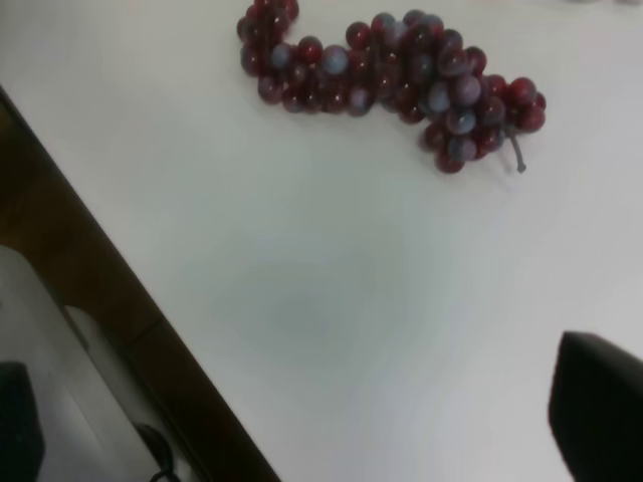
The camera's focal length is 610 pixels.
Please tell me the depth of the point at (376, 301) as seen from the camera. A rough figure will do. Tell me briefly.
That's 37 centimetres.

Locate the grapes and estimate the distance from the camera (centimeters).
(402, 70), 40 centimetres

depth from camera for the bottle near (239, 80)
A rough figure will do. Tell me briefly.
I can't spot any bottle.

